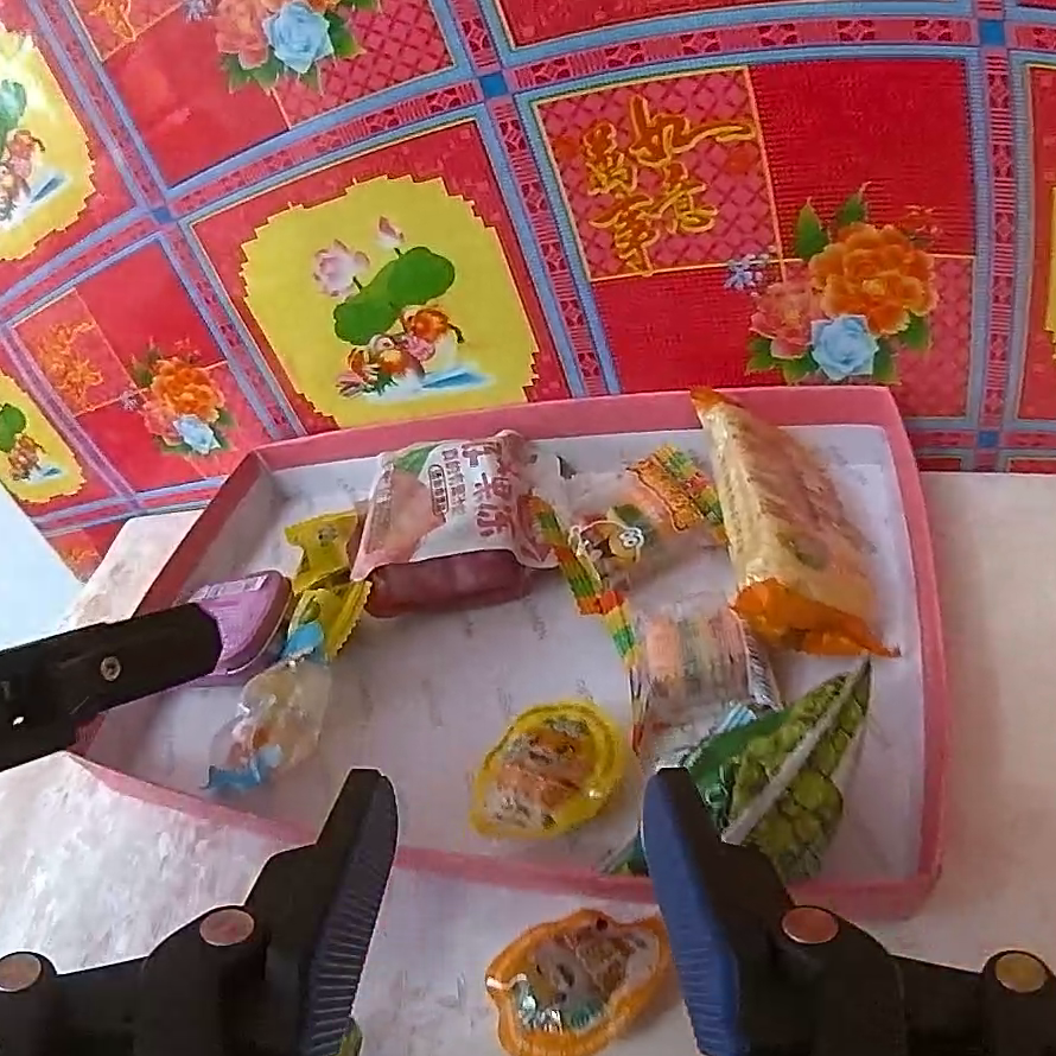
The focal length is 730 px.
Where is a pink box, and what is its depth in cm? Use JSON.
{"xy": [933, 635], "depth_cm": 15.8}
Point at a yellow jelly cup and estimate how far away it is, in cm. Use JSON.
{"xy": [549, 771], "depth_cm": 17.9}
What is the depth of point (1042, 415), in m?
0.206
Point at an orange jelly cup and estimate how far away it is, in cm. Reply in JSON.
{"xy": [577, 985], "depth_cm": 14.3}
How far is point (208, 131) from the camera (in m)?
0.205
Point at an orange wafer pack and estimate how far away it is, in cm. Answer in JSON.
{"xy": [796, 540], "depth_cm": 18.2}
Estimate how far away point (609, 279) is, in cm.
22.4
